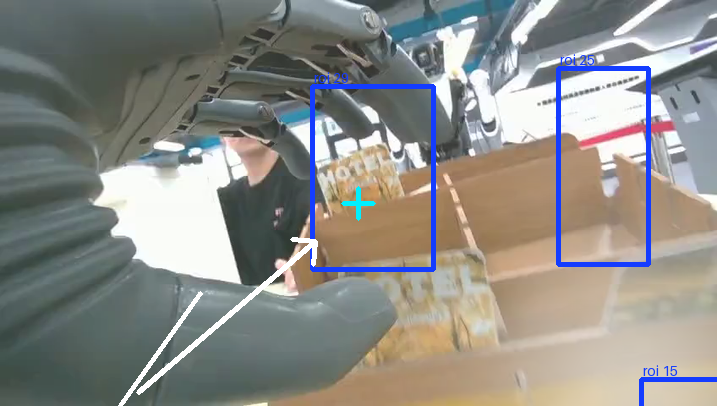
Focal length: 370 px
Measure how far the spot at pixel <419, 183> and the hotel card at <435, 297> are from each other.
Straight-line distance, the spot at pixel <419, 183> to the hotel card at <435, 297>: 16 cm.
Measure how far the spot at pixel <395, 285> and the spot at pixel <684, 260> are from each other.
The spot at pixel <395, 285> and the spot at pixel <684, 260> are 8 cm apart.
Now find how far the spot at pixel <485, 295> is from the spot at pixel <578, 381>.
The estimated distance from the spot at pixel <485, 295> to the spot at pixel <578, 381> is 4 cm.
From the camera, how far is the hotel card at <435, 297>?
The distance from the camera to the hotel card at <435, 297> comes out to 13 cm.
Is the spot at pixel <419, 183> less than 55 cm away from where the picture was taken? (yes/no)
Yes.
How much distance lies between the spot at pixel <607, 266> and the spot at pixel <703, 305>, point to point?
As the crow flies, the spot at pixel <607, 266> to the spot at pixel <703, 305> is 4 cm.
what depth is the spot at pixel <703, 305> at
From the viewpoint of this photo, the spot at pixel <703, 305> is 11 cm away.
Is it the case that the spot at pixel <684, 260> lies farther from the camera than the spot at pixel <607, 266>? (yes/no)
No.
